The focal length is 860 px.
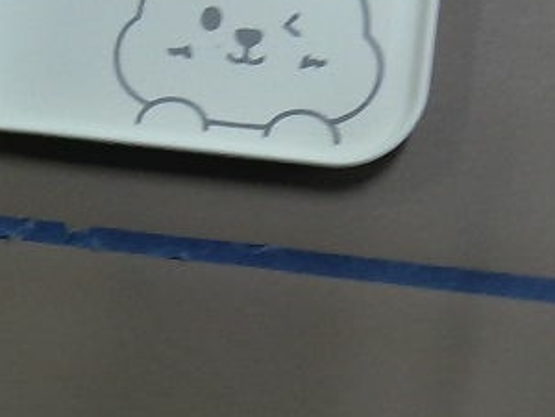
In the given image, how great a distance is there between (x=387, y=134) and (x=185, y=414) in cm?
14.0

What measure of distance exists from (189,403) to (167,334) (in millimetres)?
30

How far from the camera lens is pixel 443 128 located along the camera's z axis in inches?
14.00

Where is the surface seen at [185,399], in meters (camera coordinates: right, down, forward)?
(-0.037, 0.078, 0.344)

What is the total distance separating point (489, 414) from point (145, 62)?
0.664 feet

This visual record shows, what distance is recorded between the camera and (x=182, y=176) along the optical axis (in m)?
0.36

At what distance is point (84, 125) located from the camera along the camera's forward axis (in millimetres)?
366

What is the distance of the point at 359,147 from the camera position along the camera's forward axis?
0.35m

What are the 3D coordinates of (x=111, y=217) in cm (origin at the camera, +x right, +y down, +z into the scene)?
(-7.0, 0.4, 36.0)

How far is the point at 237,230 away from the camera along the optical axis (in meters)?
0.35

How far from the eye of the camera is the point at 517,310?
340 mm

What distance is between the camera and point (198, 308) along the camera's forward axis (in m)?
0.35

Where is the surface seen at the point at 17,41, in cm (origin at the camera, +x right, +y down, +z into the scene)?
(-11.4, -7.3, 37.7)

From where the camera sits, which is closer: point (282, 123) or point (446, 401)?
point (446, 401)

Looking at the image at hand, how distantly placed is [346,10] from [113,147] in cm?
11.3

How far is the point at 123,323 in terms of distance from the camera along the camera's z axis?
35.2 centimetres

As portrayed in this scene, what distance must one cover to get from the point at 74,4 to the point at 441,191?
0.578 feet

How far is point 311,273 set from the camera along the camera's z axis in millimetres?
349

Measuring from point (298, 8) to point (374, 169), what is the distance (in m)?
0.08

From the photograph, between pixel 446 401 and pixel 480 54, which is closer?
pixel 446 401
